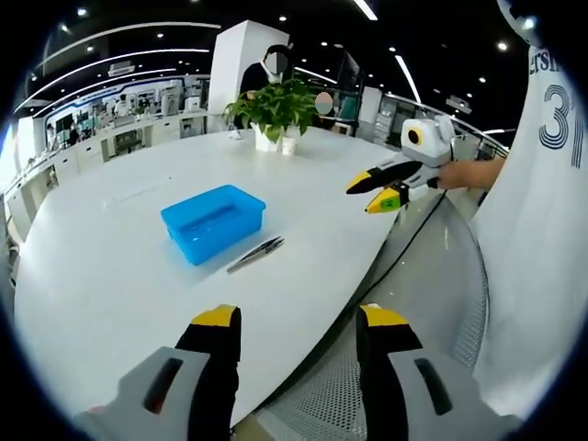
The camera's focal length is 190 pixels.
Q1. what depth is point (393, 186) at
Answer in cm. Just the number.
A1. 24.7

Q2. From point (280, 251), how far is point (423, 155), in cm? Just the number.
A2. 28.4

Q3. From the camera's point of view, which is nearer: point (230, 69) or point (280, 251)?
A3. point (280, 251)

